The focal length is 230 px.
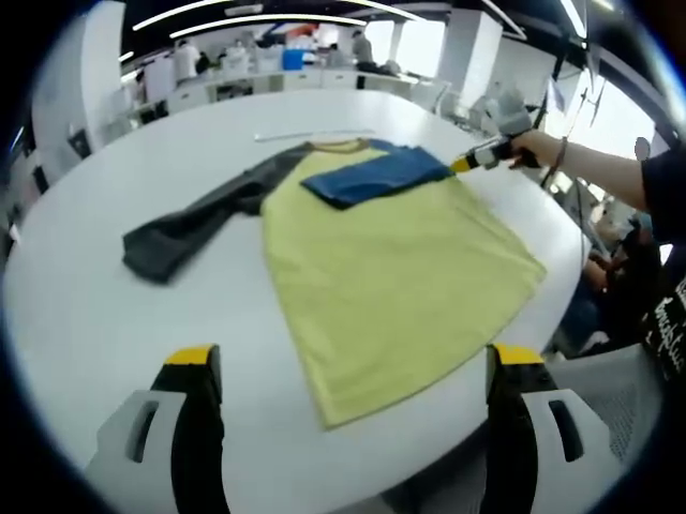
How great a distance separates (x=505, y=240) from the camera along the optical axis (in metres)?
0.301

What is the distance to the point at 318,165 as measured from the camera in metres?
0.354

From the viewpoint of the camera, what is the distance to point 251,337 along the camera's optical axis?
169 millimetres

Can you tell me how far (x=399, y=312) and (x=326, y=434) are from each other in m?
0.126

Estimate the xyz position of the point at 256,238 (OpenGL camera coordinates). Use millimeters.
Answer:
(-107, 15, -241)

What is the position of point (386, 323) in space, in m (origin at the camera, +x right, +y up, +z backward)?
(0.031, -0.064, -0.195)

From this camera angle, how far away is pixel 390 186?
1.070 ft

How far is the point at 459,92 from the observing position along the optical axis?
3062mm

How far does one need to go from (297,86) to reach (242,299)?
232.7 centimetres

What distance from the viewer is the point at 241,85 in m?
2.987

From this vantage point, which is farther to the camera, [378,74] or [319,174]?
[378,74]

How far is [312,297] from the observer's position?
0.204 metres

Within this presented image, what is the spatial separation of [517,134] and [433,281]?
0.904ft

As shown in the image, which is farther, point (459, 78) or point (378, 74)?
point (459, 78)

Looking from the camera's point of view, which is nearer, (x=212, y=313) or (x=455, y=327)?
(x=212, y=313)

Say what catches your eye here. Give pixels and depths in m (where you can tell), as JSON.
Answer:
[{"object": "blue sleeve", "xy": [370, 176], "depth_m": 0.345}, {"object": "round white table", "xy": [86, 320]}, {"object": "yellow shirt", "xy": [397, 267], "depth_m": 0.238}]

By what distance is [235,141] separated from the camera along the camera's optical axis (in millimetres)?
408

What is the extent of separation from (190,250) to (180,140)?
446 mm
